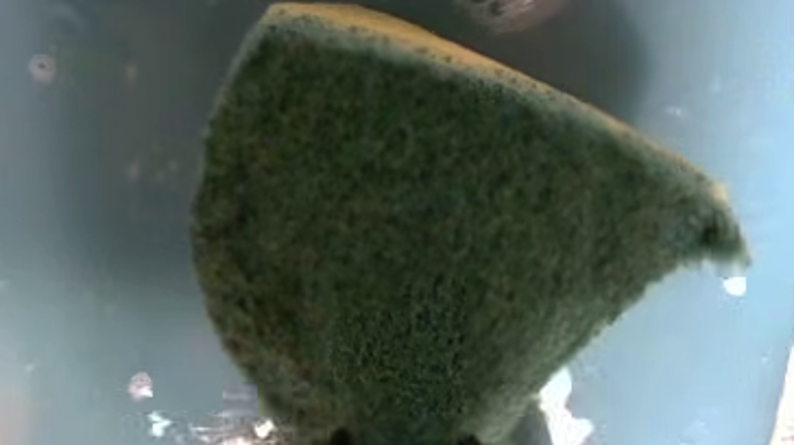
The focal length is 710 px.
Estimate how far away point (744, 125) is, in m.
0.114
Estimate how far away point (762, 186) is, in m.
0.117
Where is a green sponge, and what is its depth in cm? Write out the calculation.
Position in the image: (443, 219)
Opposite edges: (257, 388), (550, 89)
Size in the image = √((550 - 257)² + (388 - 89)²) = 419 px
Real size ≈ 5.5 cm
Depth = focal length × real size / size in the image = 710 × 5.5 / 419 = 9.3 cm
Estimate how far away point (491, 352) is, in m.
0.091
